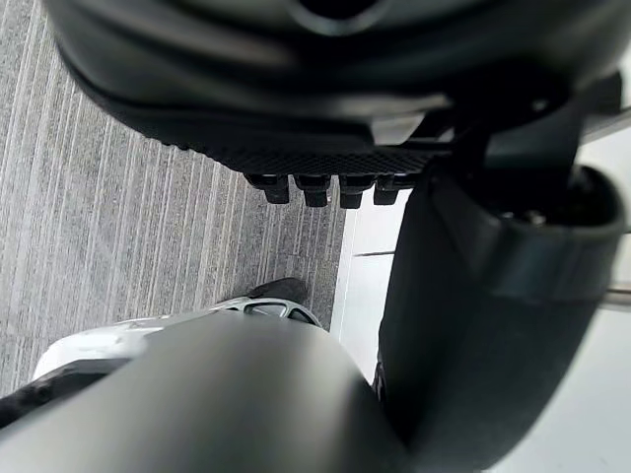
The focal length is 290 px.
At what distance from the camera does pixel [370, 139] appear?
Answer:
The depth of pixel [370, 139] is 5.7 centimetres.
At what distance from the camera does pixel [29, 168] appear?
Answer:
The depth of pixel [29, 168] is 50.7 centimetres.
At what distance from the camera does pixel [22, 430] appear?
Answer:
The depth of pixel [22, 430] is 6.2 centimetres.
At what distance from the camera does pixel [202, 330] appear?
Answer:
The depth of pixel [202, 330] is 9.1 centimetres.
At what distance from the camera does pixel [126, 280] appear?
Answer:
The depth of pixel [126, 280] is 53.8 centimetres.
